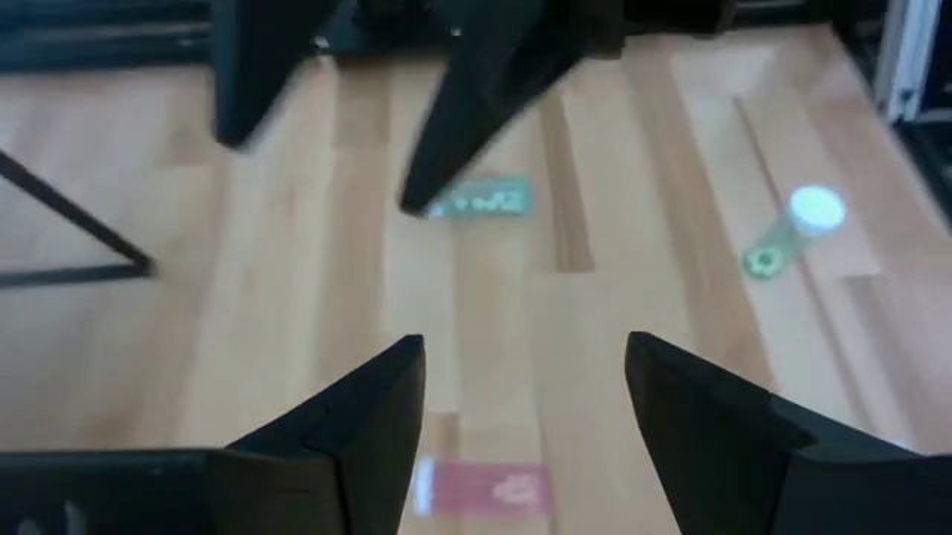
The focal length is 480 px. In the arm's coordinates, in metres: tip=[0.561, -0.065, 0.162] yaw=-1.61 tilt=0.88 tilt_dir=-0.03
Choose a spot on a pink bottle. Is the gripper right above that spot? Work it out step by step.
Pink bottle: at (476, 486)
Going straight down, the gripper lands at: (508, 466)
Offset right in the image ≈ -0.016 m
Offset up in the image ≈ -0.010 m
Image right, in the arm's axes = (cos(yaw), sin(yaw)) = (cos(-1.61), sin(-1.61)) = (-0.039, -0.999)
Image up, in the arm's axes = (-sin(yaw), cos(yaw)) = (0.999, -0.039)
Move = offset right · image right + offset up · image up = -0.016 · (-0.039, -0.999) + (-0.010) · (0.999, -0.039) = (-0.009, 0.016) m
New position = tip + move = (0.561, -0.065) + (-0.009, 0.016) = (0.552, -0.049) m
Length of the move = √((-0.009)² + 0.016²) = 0.018 m
Lined up (within 0.02 m)? 0.018 < 0.02, so yes
